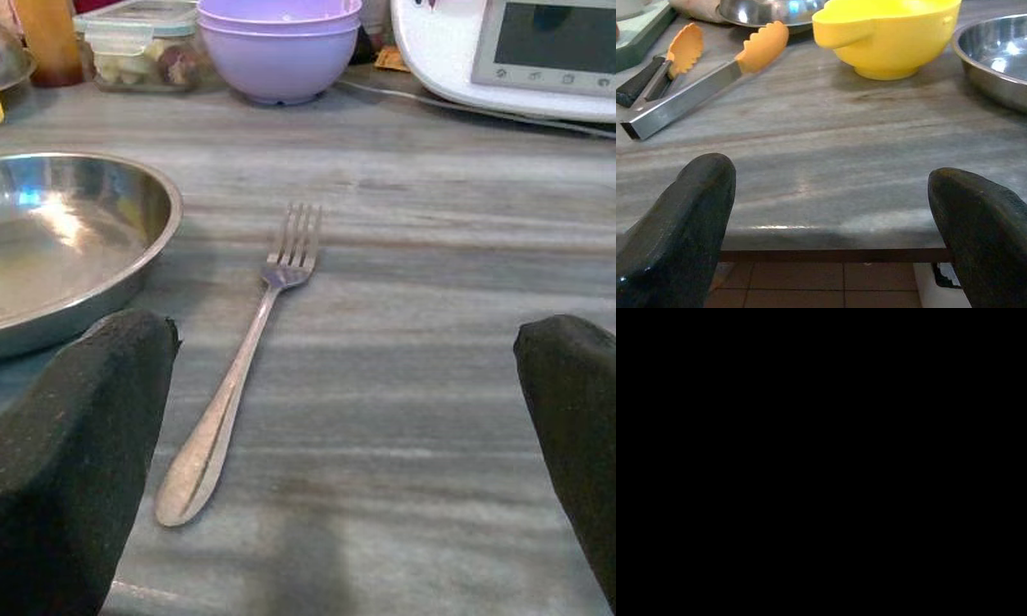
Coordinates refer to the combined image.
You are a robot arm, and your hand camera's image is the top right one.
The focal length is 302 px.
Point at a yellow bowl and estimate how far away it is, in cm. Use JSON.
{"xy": [890, 30], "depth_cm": 20.7}
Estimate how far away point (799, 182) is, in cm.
16.4
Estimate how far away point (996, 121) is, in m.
0.187
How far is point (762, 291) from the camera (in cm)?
88.6
